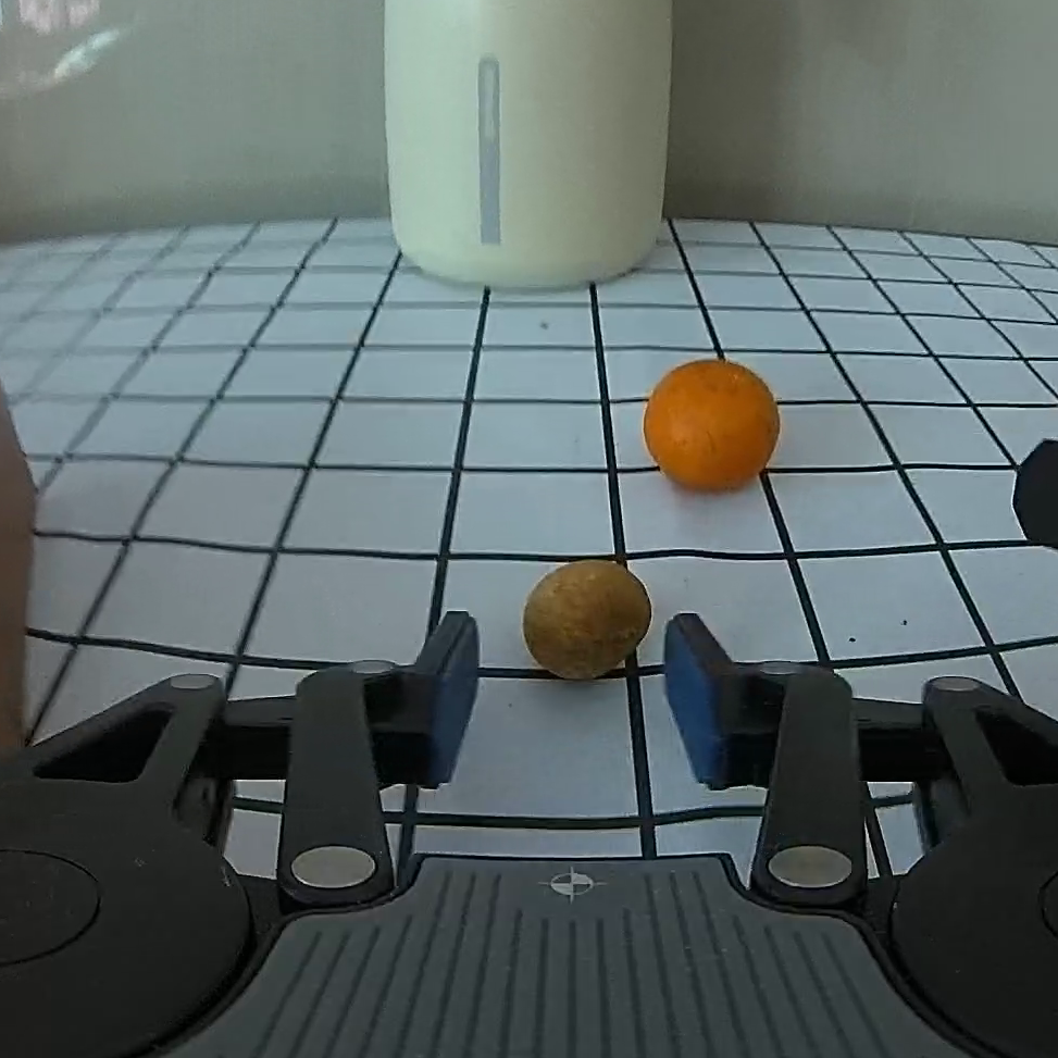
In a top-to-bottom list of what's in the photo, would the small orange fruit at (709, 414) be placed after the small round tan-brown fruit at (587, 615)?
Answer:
No
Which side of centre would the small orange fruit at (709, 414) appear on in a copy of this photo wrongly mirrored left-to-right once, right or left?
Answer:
Left
